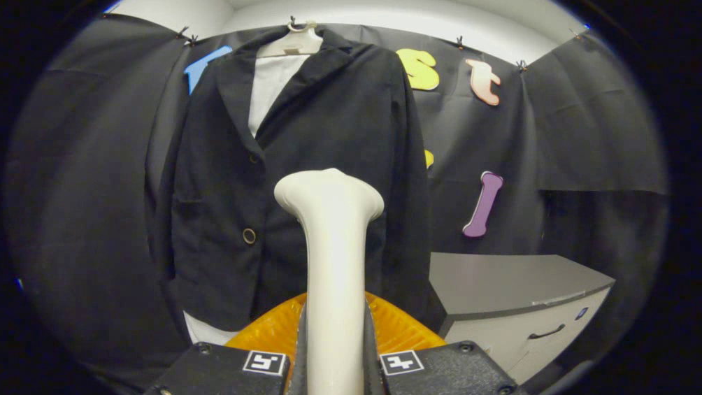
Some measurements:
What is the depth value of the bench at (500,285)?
~27.5 cm
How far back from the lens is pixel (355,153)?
~29.6 cm
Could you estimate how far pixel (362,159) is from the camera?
~29.7 cm
